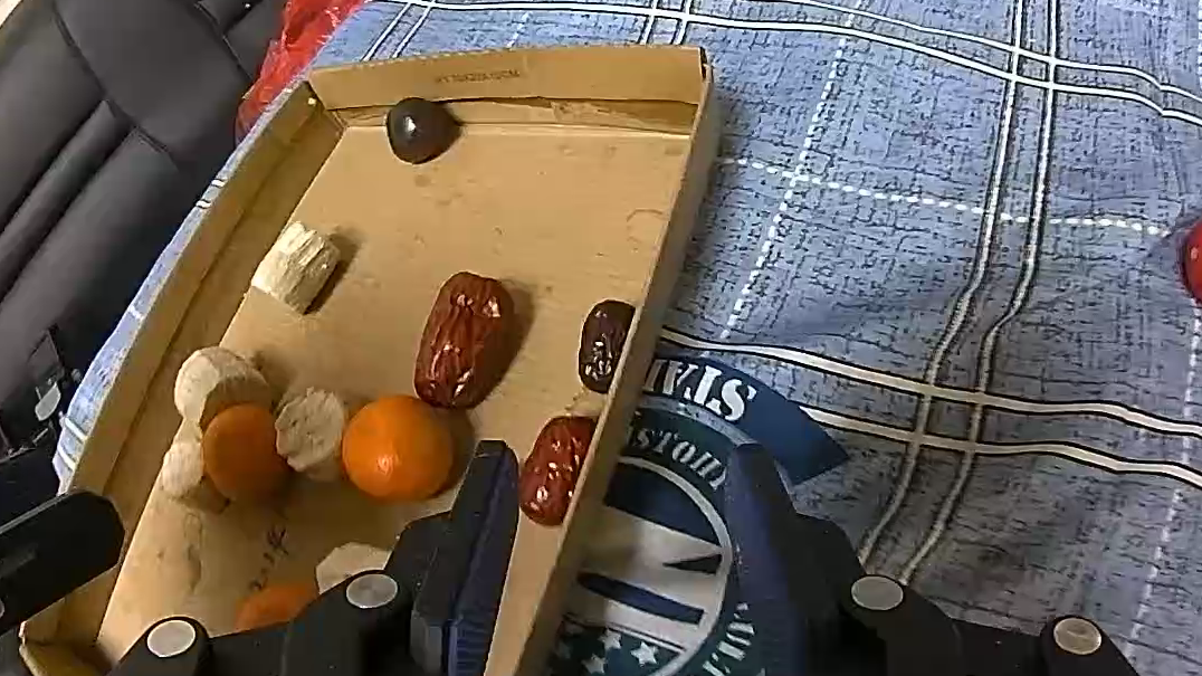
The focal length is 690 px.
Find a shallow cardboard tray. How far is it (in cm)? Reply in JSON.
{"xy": [568, 189], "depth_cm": 25.3}
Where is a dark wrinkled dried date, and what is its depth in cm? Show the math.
Location: (468, 340)
Edge pixels: (451, 407), (483, 277)
Size in the image = sqrt((483 - 451)**2 + (407 - 277)**2) = 134 px
Actual size ~ 4.2 cm
Distance from the camera = focal length * actual size / size in the image = 690 * 4.2 / 134 = 21.6 cm
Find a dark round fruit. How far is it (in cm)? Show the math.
Location: (418, 127)
Edge pixels: (394, 153), (441, 105)
Size in the image = sqrt((441 - 394)**2 + (153 - 105)**2) = 67 px
Actual size ~ 2.8 cm
Distance from the camera = focal length * actual size / size in the image = 690 * 2.8 / 67 = 28.8 cm
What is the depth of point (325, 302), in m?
0.259
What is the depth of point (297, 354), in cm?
24.9
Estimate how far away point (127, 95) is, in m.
0.823
